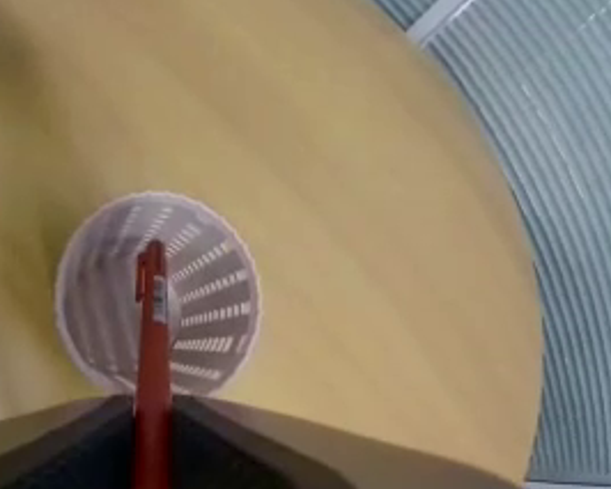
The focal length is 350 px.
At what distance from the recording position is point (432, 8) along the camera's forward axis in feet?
2.004

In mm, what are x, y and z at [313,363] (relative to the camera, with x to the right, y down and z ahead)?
(9, 92, 277)

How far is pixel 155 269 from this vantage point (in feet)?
0.449

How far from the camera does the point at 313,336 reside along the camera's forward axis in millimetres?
283

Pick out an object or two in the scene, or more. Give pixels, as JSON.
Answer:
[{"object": "white mesh cup", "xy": [203, 297]}, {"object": "red pen", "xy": [150, 384]}]

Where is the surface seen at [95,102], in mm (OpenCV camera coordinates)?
(-155, -114, 222)

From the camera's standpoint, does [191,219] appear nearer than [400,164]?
Yes

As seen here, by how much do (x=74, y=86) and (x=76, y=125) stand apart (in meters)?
0.040

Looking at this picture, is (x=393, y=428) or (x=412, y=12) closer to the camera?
(x=393, y=428)

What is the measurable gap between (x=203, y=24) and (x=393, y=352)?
0.378 metres

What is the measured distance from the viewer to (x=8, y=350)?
0.475 feet

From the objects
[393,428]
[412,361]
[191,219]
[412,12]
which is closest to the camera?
[191,219]

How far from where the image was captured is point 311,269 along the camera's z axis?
0.300 meters

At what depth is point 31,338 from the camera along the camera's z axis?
15.5cm

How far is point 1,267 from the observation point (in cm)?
15.2

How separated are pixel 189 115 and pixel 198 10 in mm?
160

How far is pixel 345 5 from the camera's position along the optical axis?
53.5 cm

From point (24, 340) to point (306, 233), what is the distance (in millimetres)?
234
